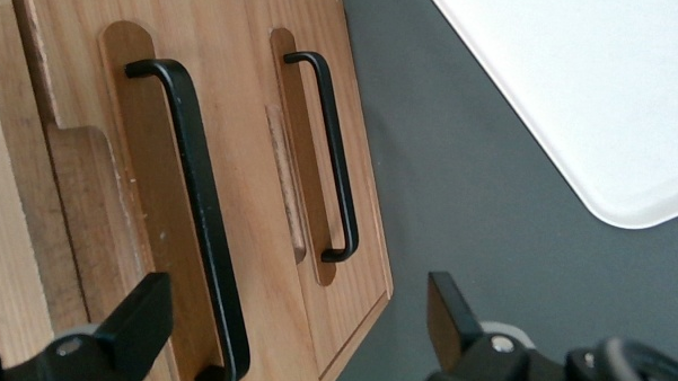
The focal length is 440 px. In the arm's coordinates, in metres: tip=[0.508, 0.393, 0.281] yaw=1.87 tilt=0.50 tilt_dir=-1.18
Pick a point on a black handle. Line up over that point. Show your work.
Black handle: pixel (216, 379)
Where the gripper would land: (462, 135)
Offset right in the image ≈ -0.064 m
Offset up in the image ≈ -0.082 m
Image right, in the arm's axes = (cos(yaw), sin(yaw)) = (cos(1.87), sin(1.87)) = (-0.295, 0.956)
Image up, in the arm's axes = (-sin(yaw), cos(yaw)) = (-0.956, -0.295)
Move = offset right * image right + offset up * image up = -0.064 * (-0.295, 0.956) + (-0.082) * (-0.956, -0.295) = (0.097, -0.037) m
Target = tip + move = (0.508, 0.393) + (0.097, -0.037) = (0.605, 0.356) m
Length of the move = sqrt(0.097^2 + (-0.037)^2) = 0.104 m
Lined up already (within 0.02 m)? 0.104 >= 0.02, so no
